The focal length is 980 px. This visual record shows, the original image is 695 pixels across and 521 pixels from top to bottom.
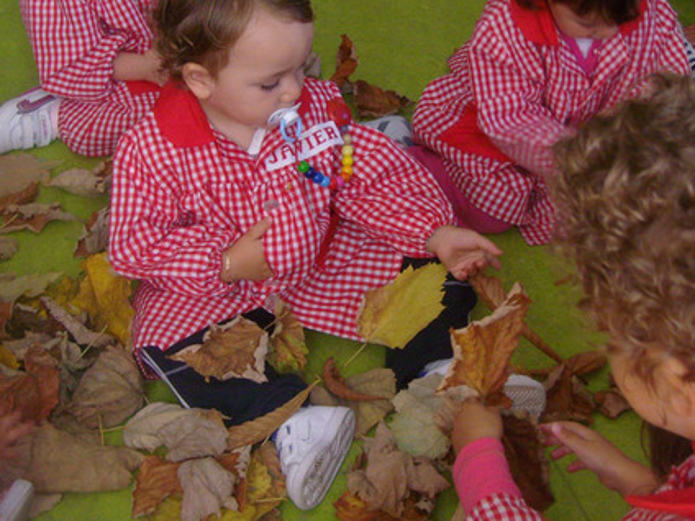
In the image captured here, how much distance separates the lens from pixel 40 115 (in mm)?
2748

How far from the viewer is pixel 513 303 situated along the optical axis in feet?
6.46

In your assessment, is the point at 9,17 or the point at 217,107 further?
the point at 9,17

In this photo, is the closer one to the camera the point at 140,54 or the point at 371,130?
the point at 371,130

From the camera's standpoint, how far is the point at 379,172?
7.14 feet

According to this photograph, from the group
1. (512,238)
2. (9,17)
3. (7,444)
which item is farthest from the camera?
(9,17)

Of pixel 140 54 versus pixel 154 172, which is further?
pixel 140 54

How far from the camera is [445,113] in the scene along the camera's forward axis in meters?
2.50

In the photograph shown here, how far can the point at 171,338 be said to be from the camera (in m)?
2.09

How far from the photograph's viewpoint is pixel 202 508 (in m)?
1.94

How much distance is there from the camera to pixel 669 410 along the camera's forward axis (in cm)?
119

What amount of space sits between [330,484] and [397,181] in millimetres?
670

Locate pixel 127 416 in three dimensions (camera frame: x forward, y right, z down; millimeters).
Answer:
(2150, -485, 344)

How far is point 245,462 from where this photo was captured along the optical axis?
201 cm

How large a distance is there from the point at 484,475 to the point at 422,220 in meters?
0.60

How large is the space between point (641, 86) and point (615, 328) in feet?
1.02

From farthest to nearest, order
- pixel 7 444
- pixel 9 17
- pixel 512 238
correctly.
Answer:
pixel 9 17 > pixel 512 238 > pixel 7 444

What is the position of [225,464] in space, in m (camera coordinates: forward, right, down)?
(2.02, -0.25, 0.42)

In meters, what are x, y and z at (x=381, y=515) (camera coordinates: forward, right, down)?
(1.93, 0.06, 0.49)

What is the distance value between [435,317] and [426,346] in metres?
0.07

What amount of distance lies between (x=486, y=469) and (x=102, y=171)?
4.57 ft

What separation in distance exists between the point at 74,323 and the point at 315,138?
725mm

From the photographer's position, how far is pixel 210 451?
201cm
